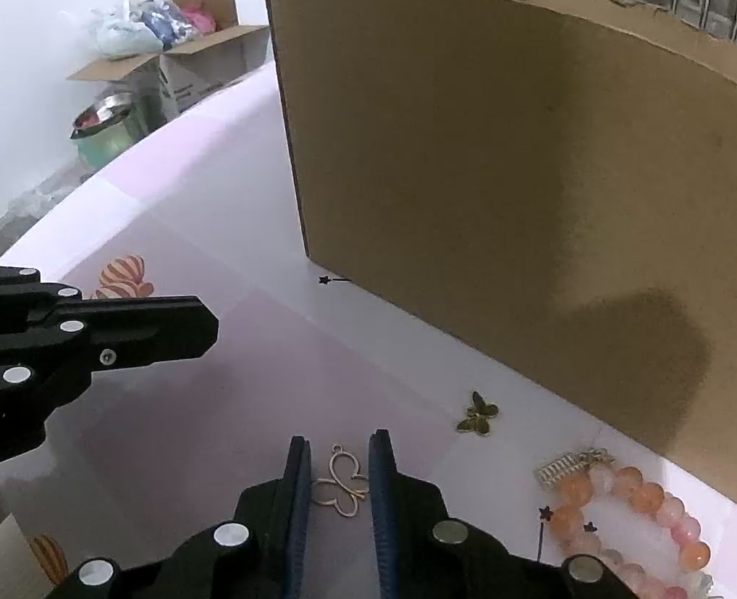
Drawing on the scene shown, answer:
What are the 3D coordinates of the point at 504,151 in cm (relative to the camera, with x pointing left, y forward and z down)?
(-3.4, 10.3, -3.7)

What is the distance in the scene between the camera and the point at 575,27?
0.070m

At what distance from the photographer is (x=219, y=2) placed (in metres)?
1.062

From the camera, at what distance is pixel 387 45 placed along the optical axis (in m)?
0.102

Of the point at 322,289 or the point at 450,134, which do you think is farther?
the point at 322,289

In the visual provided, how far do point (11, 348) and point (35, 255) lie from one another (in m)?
0.170

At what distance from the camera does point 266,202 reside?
0.744 feet

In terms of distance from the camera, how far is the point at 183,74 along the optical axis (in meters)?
1.031

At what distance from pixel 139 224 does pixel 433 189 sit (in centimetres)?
17.2

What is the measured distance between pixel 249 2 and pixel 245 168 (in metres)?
1.120

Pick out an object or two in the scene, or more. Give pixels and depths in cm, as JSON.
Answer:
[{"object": "gold outline butterfly pendant", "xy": [341, 479], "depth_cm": 12.8}, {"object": "small dark butterfly charm", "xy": [478, 411], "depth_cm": 14.3}]

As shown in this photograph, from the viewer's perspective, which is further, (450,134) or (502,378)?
(502,378)

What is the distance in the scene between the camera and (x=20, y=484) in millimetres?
122

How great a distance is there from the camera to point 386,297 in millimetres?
174

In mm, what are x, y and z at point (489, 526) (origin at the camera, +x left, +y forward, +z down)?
(-37, 117, 66)

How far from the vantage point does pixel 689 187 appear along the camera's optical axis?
75 millimetres

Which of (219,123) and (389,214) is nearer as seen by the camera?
(389,214)

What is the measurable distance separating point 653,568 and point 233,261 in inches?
8.11
